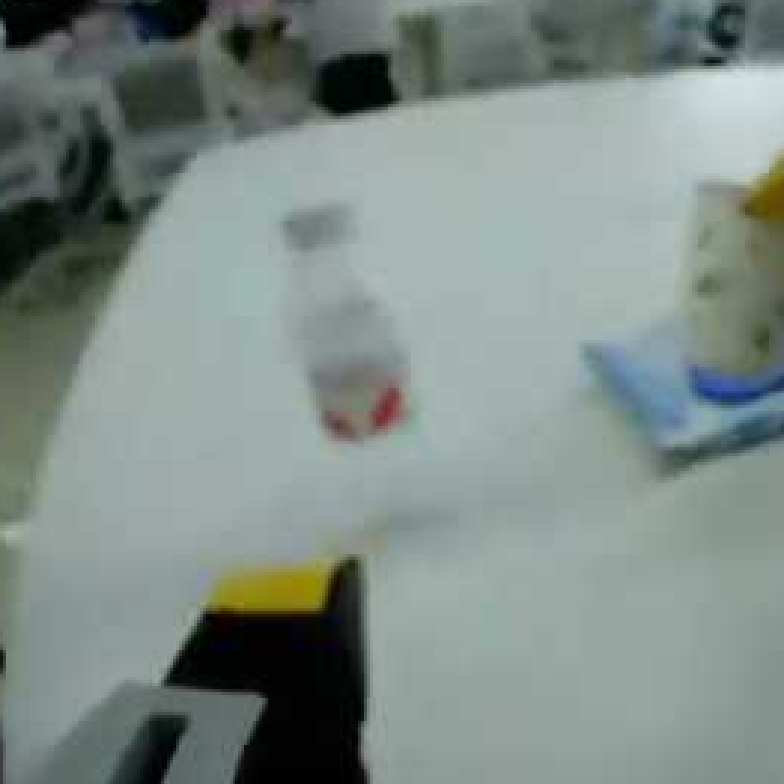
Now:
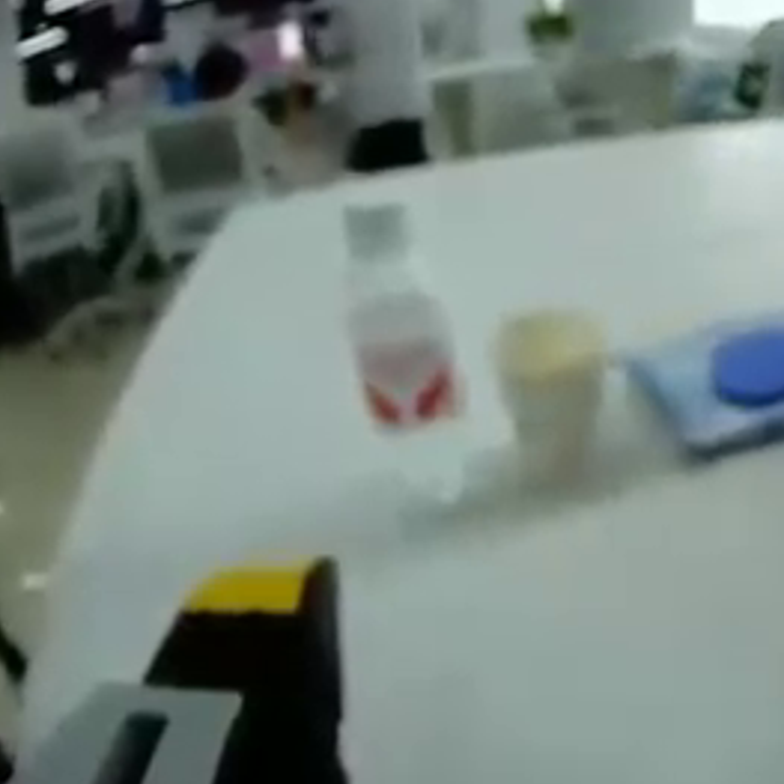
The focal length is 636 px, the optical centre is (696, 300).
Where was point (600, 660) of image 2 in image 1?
[576, 691]
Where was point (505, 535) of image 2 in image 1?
[472, 548]
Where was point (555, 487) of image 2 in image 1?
[523, 492]
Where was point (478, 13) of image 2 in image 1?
out of view
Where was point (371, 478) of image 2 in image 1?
[330, 480]
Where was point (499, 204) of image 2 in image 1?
[464, 155]
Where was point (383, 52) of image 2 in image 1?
out of view
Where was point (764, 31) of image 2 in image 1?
out of view
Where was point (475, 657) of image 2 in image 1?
[447, 687]
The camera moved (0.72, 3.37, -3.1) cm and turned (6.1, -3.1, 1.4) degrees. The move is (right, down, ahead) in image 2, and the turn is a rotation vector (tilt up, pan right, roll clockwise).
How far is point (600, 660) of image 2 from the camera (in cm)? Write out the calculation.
Match in image 1: (576, 691)
Lens distortion: too large to triangulate
Depth by eye ~ 24.6 cm
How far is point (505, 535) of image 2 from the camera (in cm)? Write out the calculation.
Match in image 1: (472, 548)
Lens distortion: too large to triangulate
Depth by eye ~ 31.5 cm
